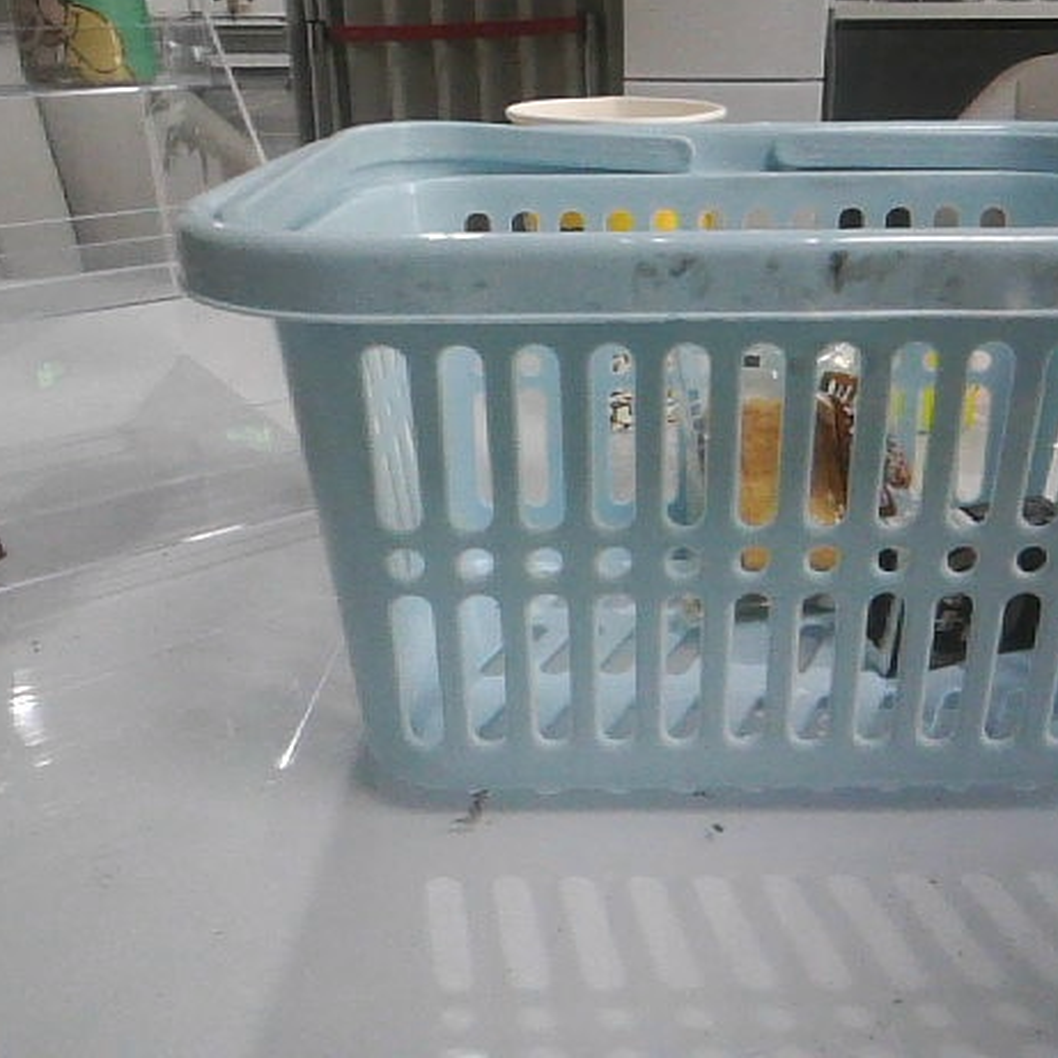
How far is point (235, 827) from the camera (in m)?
0.348
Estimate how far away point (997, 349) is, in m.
0.282
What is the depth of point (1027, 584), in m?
0.314
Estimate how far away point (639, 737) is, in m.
0.338
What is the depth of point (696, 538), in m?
0.307
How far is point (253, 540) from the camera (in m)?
0.526
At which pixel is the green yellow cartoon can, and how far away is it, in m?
(74, 21), 0.571 m
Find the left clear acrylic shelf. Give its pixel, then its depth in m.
(104, 421), 0.674 m
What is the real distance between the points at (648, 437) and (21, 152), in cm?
160.7
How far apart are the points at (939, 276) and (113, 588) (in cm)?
38.6
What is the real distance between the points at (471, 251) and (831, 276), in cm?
8.1
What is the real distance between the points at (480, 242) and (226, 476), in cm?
38.6
